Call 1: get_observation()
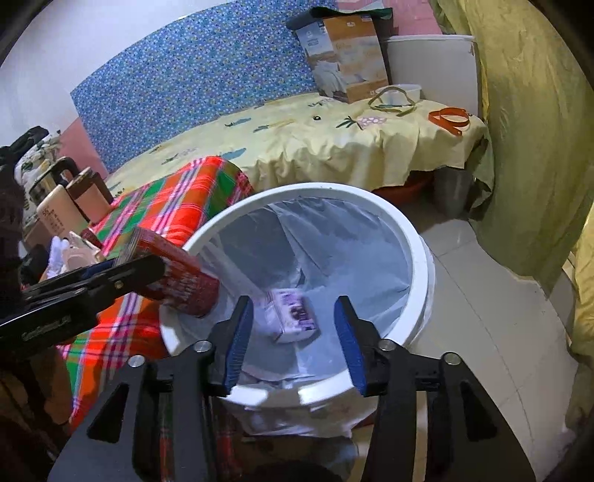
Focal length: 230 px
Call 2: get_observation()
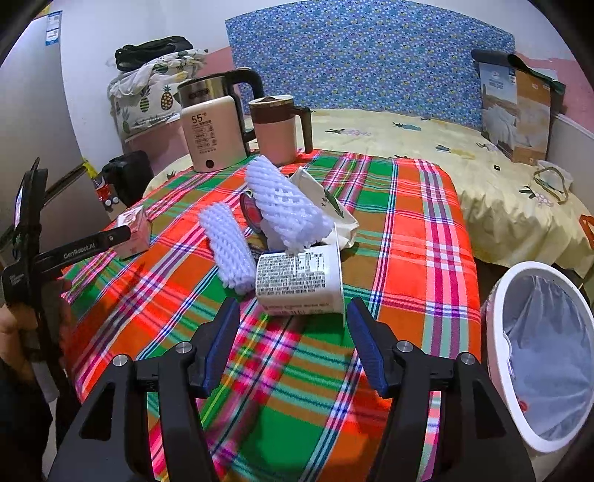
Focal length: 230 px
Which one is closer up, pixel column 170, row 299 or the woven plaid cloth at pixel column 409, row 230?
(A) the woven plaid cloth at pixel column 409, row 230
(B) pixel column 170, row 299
B
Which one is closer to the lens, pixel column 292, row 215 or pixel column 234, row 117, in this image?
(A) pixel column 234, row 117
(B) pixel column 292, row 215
B
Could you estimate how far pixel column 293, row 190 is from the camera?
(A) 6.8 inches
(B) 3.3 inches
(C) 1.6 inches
A
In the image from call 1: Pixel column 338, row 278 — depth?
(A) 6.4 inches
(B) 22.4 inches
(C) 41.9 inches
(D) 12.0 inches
D
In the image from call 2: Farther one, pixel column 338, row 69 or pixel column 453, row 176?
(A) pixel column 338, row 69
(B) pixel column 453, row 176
A
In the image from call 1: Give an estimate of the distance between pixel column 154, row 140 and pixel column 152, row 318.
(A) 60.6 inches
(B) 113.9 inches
A
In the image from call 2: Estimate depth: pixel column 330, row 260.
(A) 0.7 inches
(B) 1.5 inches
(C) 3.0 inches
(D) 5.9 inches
D
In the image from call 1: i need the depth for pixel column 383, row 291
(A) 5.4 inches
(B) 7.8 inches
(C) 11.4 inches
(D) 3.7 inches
B
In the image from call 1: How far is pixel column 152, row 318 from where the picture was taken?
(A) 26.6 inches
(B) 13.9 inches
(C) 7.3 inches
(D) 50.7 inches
C
